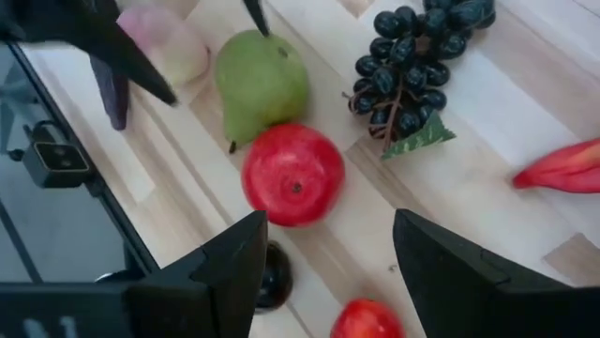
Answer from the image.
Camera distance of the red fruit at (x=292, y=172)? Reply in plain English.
Roughly 8.4 in.
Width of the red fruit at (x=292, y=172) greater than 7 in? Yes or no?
no
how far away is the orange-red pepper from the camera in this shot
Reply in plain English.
About 7.7 in from the camera.
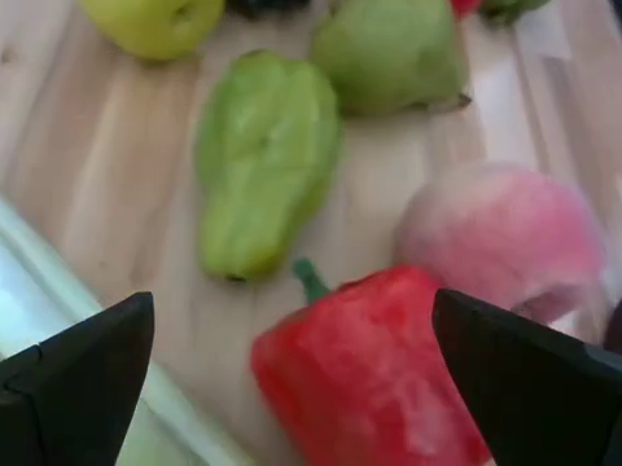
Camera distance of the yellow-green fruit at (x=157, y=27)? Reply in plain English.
Roughly 8.0 in.
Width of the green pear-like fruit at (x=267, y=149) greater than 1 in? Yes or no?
yes
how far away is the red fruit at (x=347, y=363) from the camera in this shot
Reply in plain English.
About 4.9 in from the camera.
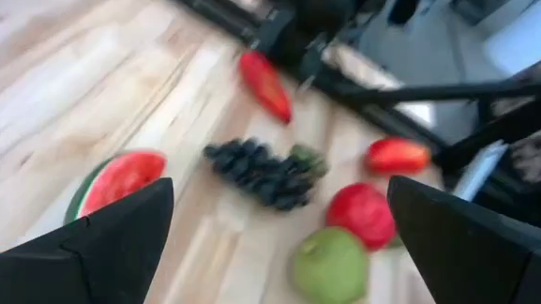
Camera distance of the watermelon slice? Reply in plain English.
Roughly 11.4 in.
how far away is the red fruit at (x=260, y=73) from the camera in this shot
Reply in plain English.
About 17.7 in from the camera.
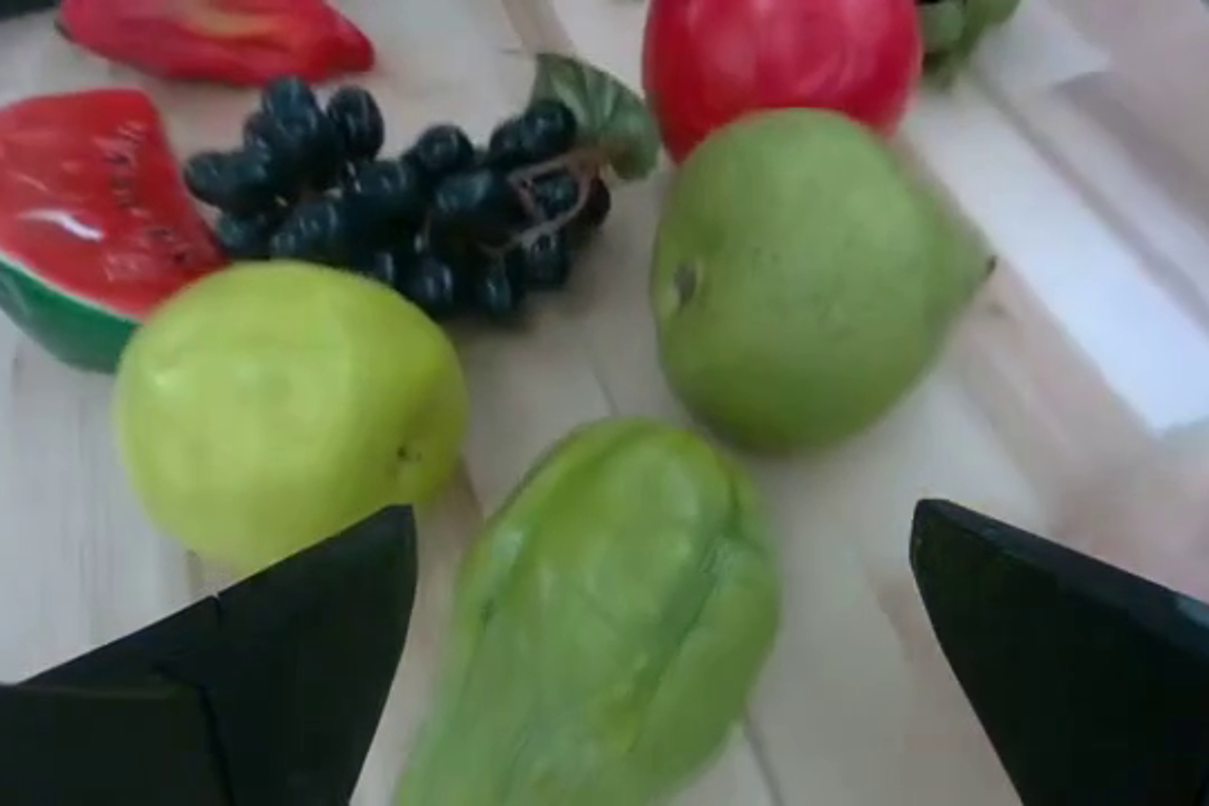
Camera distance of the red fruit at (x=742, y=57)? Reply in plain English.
Roughly 7.6 in.
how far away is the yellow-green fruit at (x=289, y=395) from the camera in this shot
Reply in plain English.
About 5.8 in from the camera.
